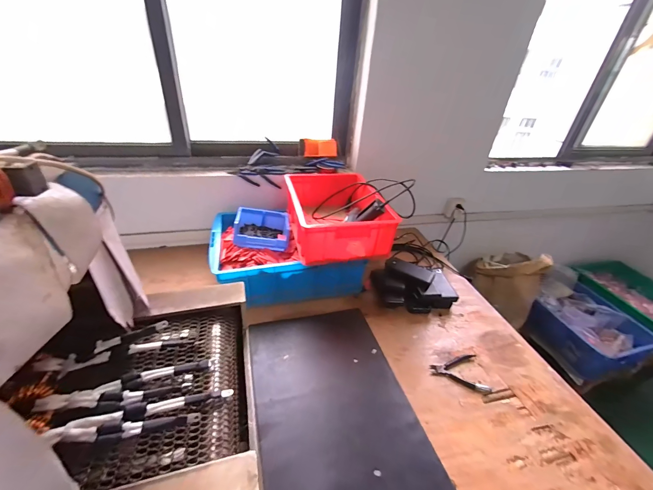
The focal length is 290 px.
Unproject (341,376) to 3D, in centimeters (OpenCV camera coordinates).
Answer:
(3.9, 34.7, 76.9)

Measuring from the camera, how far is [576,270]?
1.777m

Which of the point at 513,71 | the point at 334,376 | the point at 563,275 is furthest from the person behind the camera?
the point at 563,275

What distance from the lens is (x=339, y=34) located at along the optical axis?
1034 millimetres

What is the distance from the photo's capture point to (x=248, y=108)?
3.617 ft

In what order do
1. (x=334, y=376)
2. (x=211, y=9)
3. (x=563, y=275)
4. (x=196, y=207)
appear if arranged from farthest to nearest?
(x=563, y=275), (x=196, y=207), (x=211, y=9), (x=334, y=376)

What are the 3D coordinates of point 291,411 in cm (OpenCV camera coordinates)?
(-8.3, 39.0, 68.5)

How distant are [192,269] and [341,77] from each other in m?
0.923

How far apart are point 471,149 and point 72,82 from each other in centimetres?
160.2

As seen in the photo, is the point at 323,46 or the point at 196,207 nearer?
the point at 323,46

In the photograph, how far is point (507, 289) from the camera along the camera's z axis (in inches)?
58.49

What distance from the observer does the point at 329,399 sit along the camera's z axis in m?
0.717

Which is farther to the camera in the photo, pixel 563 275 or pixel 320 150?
pixel 563 275

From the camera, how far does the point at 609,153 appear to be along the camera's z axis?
1593 millimetres

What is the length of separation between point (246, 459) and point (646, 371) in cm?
215.3

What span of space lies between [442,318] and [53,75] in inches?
63.43

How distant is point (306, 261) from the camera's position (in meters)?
0.862

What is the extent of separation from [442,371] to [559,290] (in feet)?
4.327

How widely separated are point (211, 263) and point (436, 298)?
2.323ft

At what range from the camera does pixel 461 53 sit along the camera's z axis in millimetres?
1072

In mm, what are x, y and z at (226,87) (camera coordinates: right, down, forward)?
(-356, -564, 1045)

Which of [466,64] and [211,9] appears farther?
[466,64]

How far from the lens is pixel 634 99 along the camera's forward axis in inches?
56.88
